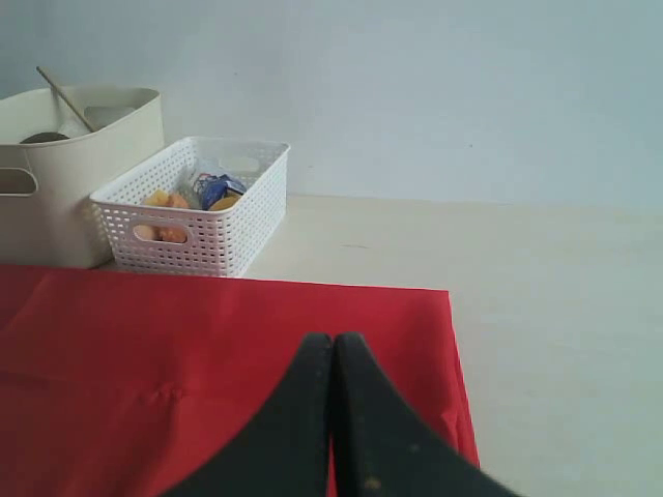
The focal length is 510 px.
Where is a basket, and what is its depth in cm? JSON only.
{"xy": [226, 238], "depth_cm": 48.2}
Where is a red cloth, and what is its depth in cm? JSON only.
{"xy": [132, 373], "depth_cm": 39.0}
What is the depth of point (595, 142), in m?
0.63
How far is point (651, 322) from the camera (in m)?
0.46
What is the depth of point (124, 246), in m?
0.51
